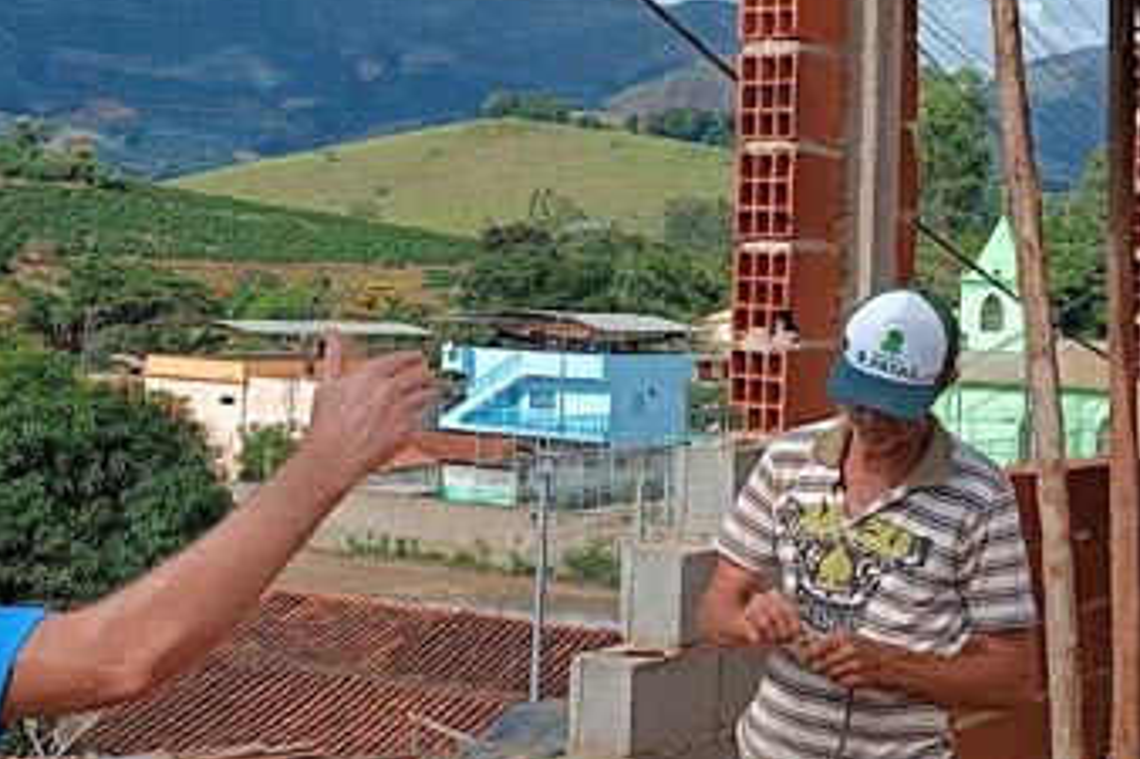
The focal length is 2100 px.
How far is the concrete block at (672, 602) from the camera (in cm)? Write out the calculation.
Edge pixels: (667, 541), (667, 649)
Actual size ≈ 27.8 cm
Size in the image = 649 - 541 = 108 px
Depth = focal length * actual size / size in the image = 2100 * 27.8 / 108 = 540.6 cm
